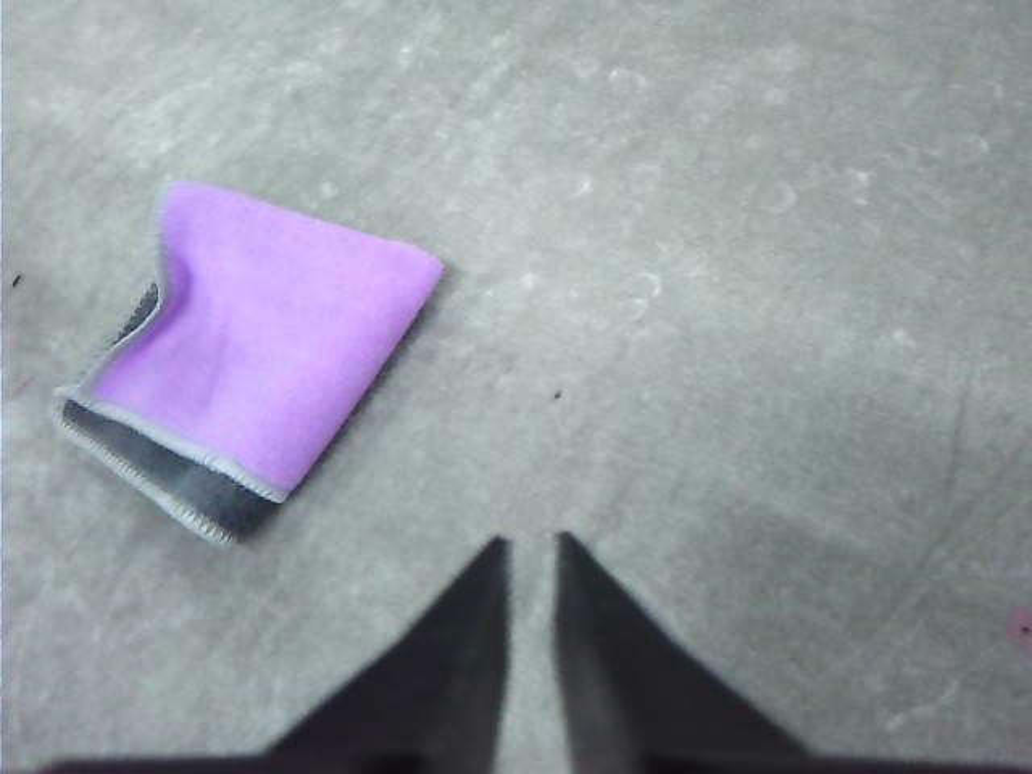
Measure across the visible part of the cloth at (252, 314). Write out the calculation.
Physical size ≈ 12.7 cm
Opposite edges: (140, 488), (313, 220)
Size in the image = sqrt((313 - 140)^2 + (488 - 220)^2) = 319 px
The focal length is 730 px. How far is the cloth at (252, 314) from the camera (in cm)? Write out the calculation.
Distance = focal length * physical size / size in the image = 730 * 12.7 / 319 = 29.1 cm
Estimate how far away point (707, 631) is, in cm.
22.3
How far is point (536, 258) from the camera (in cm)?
30.8
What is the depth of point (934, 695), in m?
0.20
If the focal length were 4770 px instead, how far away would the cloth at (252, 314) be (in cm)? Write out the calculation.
Distance = focal length * physical size / size in the image = 4770 * 12.7 / 319 = 189.9 cm
